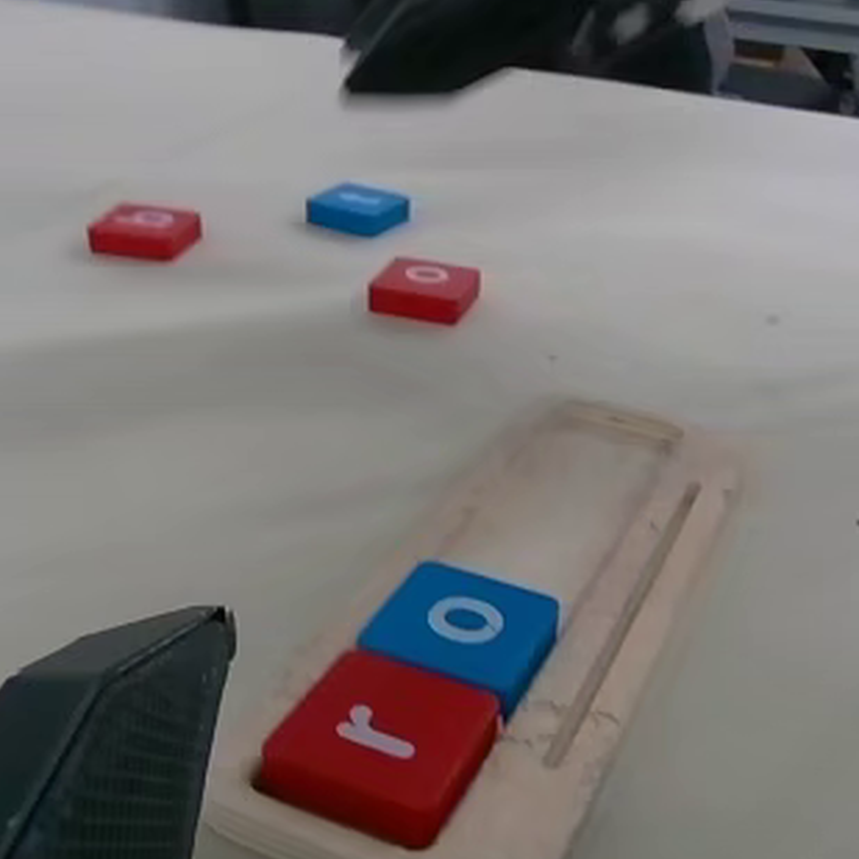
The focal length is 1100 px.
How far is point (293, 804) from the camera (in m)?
0.157
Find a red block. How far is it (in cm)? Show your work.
Pixel: (382, 746)
Edge pixels: (291, 712), (471, 779)
Apparent size = sqrt((471 - 291)^2 + (779 - 712)^2) = 192 px
Physical size: about 2.9 cm
Depth = focal length * physical size / apparent size = 1100 * 2.9 / 192 = 16.6 cm
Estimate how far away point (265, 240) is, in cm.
38.9
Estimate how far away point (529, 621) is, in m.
0.191
